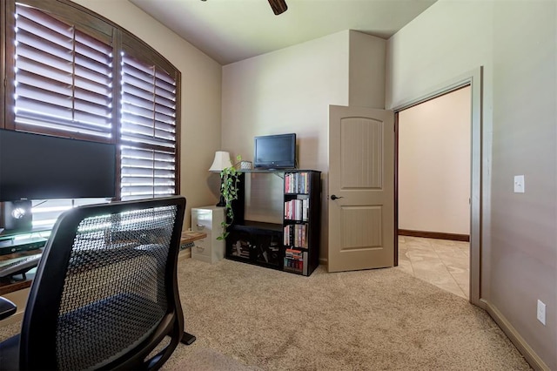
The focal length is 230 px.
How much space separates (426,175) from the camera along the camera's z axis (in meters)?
4.40

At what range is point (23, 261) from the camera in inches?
36.6

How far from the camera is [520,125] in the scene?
1.54m

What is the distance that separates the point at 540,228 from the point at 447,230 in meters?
3.33

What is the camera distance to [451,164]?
4.22 meters

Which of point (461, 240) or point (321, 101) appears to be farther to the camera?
point (461, 240)

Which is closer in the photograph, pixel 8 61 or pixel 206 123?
pixel 8 61

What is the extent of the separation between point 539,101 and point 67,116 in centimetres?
342

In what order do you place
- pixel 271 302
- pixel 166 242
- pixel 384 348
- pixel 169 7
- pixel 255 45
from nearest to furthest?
1. pixel 166 242
2. pixel 384 348
3. pixel 271 302
4. pixel 169 7
5. pixel 255 45

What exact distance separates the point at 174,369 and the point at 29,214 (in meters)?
1.29

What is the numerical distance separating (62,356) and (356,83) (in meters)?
3.25

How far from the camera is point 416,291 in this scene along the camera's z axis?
225 centimetres

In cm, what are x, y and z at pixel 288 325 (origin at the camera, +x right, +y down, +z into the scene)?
(7, 104, 172)

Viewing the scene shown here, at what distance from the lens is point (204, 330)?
1649mm

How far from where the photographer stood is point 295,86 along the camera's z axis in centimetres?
319

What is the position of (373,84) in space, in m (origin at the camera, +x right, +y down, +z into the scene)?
(1.23, -1.29, 2.97)

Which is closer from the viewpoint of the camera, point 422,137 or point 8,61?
point 8,61

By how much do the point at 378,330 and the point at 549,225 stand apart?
1.20 m

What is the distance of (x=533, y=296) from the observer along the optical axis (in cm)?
140

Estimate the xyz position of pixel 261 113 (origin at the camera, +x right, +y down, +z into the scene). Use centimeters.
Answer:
(-25, -107, 343)

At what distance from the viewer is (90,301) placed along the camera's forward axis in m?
0.65

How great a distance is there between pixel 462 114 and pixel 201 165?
461 centimetres

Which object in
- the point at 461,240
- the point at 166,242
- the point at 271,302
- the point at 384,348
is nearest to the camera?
the point at 166,242
